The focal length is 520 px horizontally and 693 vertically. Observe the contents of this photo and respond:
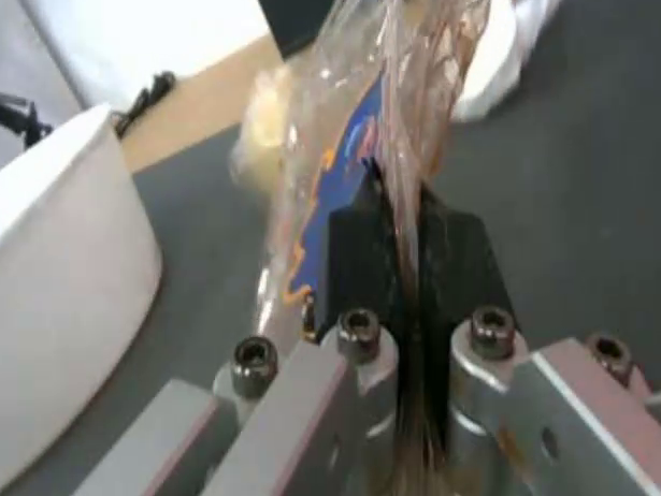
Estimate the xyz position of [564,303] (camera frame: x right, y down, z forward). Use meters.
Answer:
(0.091, 0.016, 0.203)

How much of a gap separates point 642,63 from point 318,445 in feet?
0.904

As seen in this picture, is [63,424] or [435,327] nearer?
[435,327]

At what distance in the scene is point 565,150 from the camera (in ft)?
0.849

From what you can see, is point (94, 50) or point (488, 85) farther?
point (94, 50)

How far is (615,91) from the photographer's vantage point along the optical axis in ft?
0.881

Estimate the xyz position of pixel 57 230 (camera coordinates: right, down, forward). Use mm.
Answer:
(-147, -8, 288)

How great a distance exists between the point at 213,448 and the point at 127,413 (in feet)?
0.814

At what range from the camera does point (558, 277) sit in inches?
8.35

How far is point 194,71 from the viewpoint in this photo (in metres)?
0.874

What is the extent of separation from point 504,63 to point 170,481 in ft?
0.827

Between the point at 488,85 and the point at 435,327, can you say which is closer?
the point at 435,327

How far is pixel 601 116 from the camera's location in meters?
0.262

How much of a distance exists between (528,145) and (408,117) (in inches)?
6.53

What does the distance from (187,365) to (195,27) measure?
630mm

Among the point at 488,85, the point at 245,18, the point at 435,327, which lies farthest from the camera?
the point at 245,18

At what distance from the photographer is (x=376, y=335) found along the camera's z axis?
0.095 metres

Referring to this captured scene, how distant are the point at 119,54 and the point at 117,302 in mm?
694

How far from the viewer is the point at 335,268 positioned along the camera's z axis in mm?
111

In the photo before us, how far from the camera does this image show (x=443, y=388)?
10.4cm

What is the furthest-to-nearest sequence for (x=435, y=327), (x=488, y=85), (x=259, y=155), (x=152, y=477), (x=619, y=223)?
(x=259, y=155), (x=488, y=85), (x=619, y=223), (x=435, y=327), (x=152, y=477)

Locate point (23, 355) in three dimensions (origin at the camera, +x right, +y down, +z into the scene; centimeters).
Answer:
(-16.1, 4.2, 28.3)

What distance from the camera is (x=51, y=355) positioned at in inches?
11.54
